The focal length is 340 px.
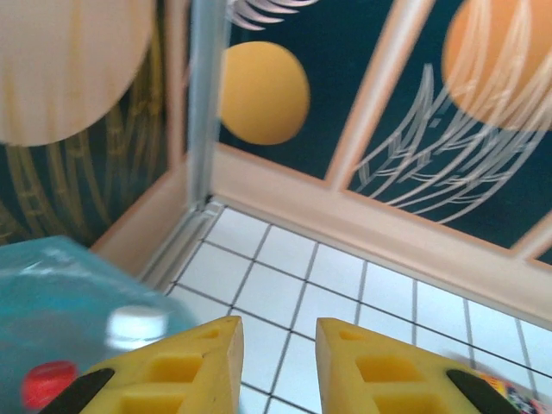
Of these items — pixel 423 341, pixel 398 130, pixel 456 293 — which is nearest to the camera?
pixel 398 130

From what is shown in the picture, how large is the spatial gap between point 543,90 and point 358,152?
25.4cm

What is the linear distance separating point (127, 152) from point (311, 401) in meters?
0.42

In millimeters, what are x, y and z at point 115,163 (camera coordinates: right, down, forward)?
(-201, -57, 429)

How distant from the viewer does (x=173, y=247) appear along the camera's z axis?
2.006 ft

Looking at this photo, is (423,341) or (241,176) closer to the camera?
(423,341)

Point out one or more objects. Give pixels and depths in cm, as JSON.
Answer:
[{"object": "white cap", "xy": [136, 323], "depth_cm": 19.8}, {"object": "metal post", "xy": [203, 103], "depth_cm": 57.5}, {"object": "red cap", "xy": [47, 379], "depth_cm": 23.1}, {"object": "light-blue bag", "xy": [60, 293], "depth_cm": 23.4}]

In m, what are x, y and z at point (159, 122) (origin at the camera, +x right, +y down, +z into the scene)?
(-0.167, -0.126, 0.493)

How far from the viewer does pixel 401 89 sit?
1.601 ft

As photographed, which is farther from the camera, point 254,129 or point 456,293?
point 456,293

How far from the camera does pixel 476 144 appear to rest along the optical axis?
504 millimetres

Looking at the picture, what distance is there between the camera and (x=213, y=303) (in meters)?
0.54

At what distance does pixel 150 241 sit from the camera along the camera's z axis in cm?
60.9

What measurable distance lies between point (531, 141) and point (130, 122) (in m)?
0.55

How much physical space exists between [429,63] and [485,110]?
4.11 inches

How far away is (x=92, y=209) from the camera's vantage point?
0.42 meters

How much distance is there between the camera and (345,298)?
0.59 meters

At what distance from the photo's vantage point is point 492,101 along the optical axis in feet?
1.51
